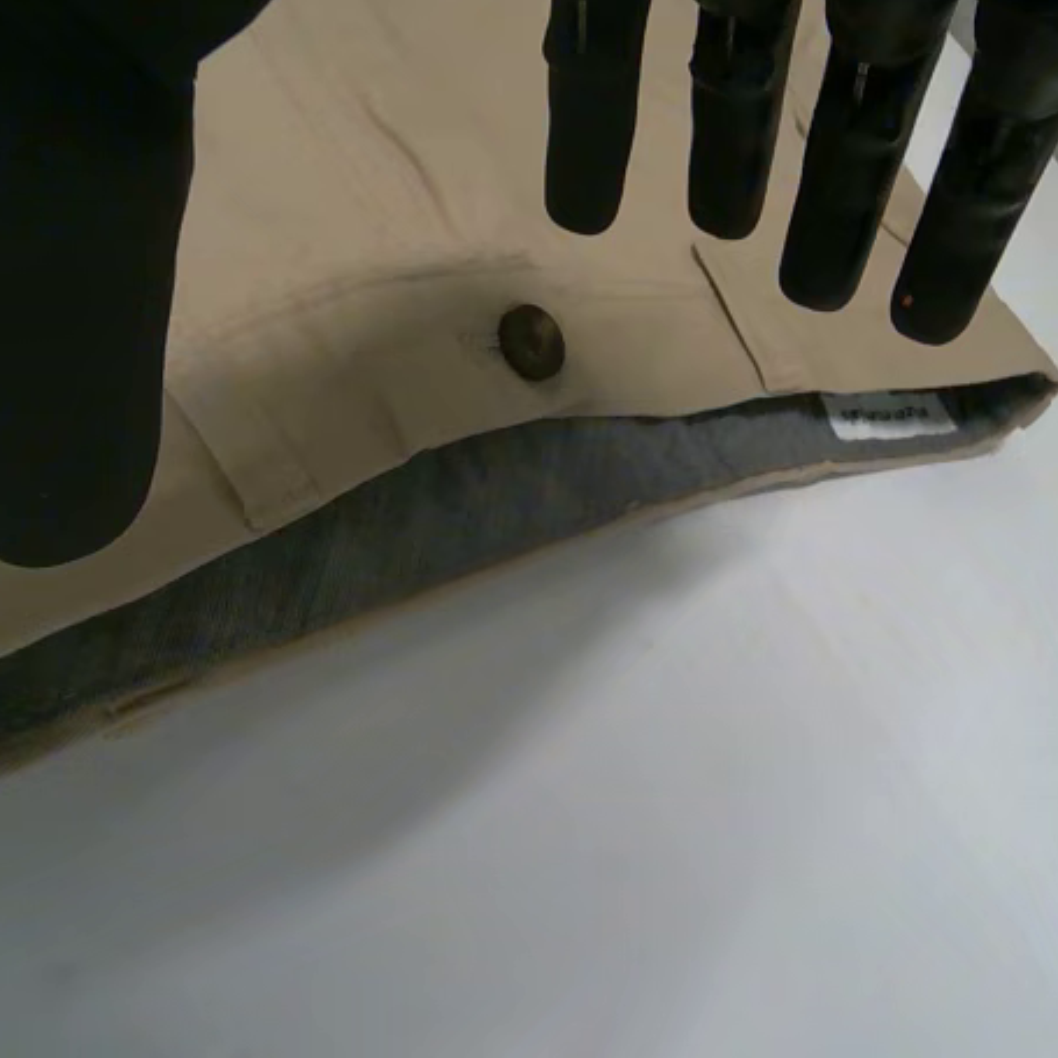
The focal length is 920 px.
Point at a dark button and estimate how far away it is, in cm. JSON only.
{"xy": [529, 338], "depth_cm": 20.9}
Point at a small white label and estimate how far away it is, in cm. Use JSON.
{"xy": [887, 417], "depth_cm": 30.8}
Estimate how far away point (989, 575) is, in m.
0.303
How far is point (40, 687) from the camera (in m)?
0.133
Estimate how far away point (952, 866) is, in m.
0.226
